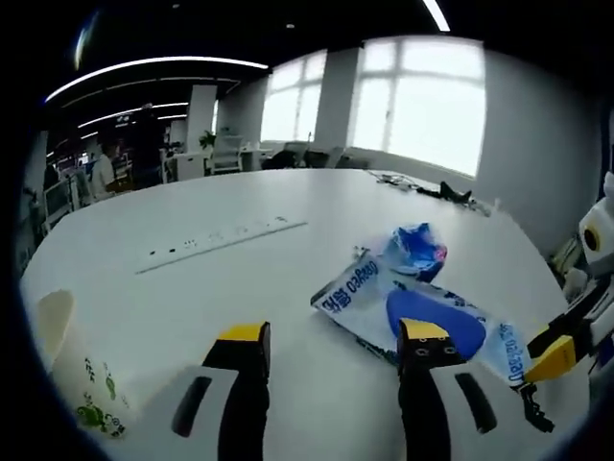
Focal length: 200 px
What is the depth value of the spot at (200, 177) in m?
Somewhere near 2.4 m.
depth check: the spot at (362, 234) beyond the spot at (218, 106)?
No.
How far is the spot at (421, 120) from where the picture was taken in m?
Its depth is about 1.9 m.
How far off is the spot at (200, 177) from the spot at (181, 324) in m?
Straight line: 2.9 m.
Compute the depth of the spot at (403, 329) in camera coordinates. Give it in m.
Approximately 0.1 m.
